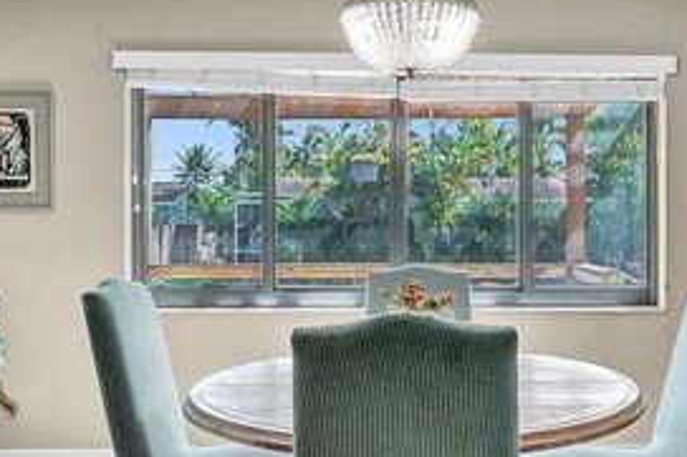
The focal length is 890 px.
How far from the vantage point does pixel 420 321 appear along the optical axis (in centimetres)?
164

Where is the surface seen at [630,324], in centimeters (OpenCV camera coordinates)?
(141, 47, 429)

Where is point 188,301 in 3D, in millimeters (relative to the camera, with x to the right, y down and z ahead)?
(-759, 364, 4491)

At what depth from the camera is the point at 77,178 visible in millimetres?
4437

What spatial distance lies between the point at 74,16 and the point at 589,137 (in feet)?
8.52

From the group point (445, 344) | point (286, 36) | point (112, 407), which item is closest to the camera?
point (445, 344)

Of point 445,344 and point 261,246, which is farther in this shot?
point 261,246

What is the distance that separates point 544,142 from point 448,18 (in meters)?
2.02

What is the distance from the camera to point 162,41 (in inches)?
174

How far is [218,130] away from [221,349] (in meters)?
1.09

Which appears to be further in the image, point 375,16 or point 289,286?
point 289,286

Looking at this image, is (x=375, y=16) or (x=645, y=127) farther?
(x=645, y=127)

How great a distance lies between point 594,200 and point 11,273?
114 inches

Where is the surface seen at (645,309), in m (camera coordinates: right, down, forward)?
(1.49, 0.40, 4.28)

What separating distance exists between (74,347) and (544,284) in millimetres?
2324

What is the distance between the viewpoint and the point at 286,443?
206 centimetres

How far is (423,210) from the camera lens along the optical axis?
176 inches

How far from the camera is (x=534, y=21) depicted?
4335 millimetres

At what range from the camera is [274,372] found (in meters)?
2.84

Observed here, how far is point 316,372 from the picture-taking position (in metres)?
1.68

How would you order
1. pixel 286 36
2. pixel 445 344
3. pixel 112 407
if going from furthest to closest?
pixel 286 36, pixel 112 407, pixel 445 344

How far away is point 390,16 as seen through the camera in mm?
2521

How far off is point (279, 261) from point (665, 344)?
1.96 meters
